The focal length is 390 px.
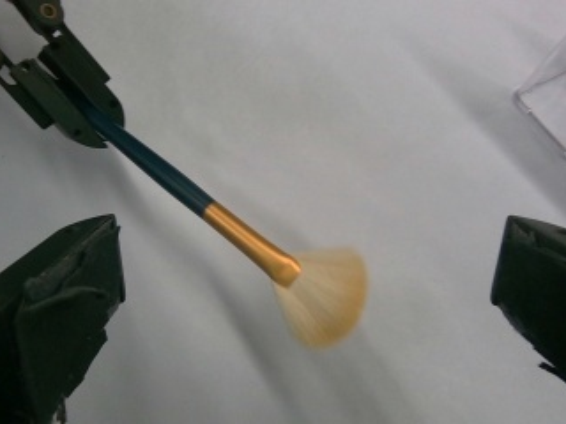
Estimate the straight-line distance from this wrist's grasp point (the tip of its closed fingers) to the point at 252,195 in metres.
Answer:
0.077

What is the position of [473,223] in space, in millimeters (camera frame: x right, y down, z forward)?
(88, 5, 182)

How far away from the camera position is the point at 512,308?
0.083 metres

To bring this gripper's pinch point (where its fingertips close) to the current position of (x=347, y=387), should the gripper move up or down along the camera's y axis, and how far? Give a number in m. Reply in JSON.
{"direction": "down", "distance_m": 0.064}

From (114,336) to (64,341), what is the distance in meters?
0.107

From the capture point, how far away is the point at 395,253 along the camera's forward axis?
0.575ft

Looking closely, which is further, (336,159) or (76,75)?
(336,159)

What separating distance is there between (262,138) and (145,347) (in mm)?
112

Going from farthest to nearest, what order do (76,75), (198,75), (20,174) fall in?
1. (198,75)
2. (20,174)
3. (76,75)

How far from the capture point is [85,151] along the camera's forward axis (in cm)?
19.3

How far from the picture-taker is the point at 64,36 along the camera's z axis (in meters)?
0.137

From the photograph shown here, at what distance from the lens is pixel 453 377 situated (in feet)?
0.511

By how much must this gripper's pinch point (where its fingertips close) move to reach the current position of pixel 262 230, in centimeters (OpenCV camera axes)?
(-1.5, 0.2, 6.6)

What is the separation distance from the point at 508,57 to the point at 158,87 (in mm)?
196

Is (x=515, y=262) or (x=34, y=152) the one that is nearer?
(x=515, y=262)

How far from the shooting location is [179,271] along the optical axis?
171 millimetres

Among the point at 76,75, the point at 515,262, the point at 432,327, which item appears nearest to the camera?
the point at 515,262

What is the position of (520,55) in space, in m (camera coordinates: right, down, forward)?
(0.134, -0.088, 0.219)

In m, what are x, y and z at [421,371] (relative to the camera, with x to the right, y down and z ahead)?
(0.056, 0.065, 0.156)

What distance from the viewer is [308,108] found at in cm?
20.4

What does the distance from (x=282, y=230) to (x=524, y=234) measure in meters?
0.110

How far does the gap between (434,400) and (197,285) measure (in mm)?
107

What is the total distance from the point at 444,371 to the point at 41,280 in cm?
15.2

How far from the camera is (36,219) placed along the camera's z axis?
179 mm

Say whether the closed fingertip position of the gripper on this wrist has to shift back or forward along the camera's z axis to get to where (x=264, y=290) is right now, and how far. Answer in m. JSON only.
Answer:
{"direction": "forward", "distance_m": 0.056}

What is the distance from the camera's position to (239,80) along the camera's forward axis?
21.1cm

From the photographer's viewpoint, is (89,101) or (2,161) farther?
(2,161)
